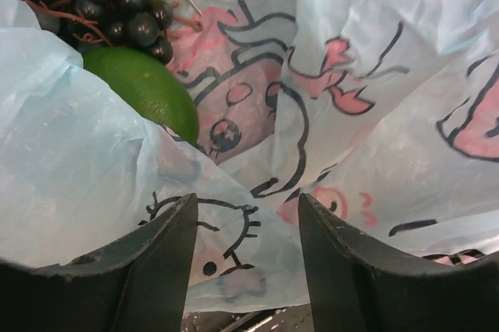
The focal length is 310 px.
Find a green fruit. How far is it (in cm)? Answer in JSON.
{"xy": [136, 75], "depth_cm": 16.5}
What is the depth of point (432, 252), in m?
0.175
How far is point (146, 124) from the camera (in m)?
0.140
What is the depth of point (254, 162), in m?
0.199
